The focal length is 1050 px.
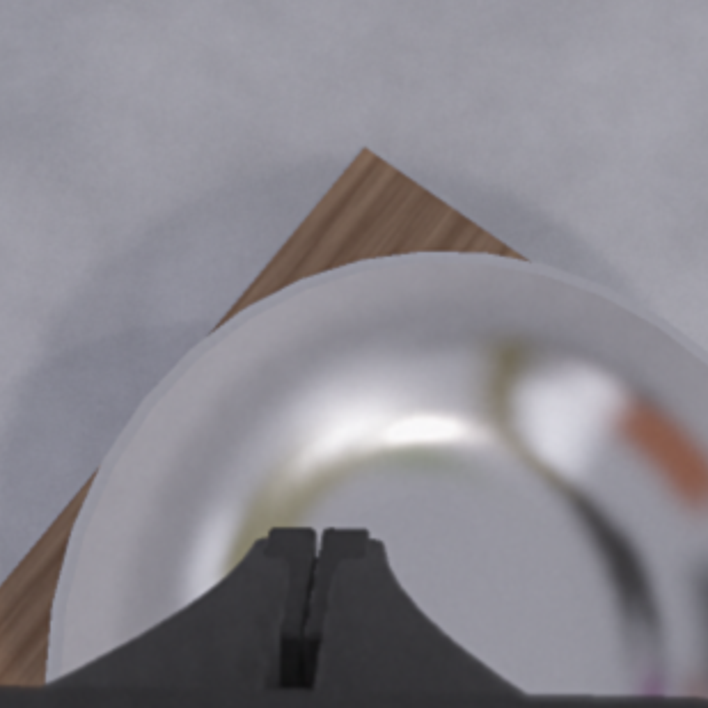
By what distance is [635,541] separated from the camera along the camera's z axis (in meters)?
0.292

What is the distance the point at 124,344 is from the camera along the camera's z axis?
0.304m

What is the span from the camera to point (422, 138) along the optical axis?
1.093 feet

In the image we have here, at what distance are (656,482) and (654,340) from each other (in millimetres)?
41

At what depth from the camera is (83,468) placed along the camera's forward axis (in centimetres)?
29.3

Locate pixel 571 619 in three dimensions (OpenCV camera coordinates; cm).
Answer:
(5.8, 7.0, 29.1)

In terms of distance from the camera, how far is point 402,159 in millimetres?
330

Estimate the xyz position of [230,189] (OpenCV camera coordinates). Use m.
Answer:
(-0.038, -0.051, 0.321)

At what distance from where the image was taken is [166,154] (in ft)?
1.055

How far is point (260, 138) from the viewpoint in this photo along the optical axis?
327 mm

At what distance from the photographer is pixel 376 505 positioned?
294 millimetres
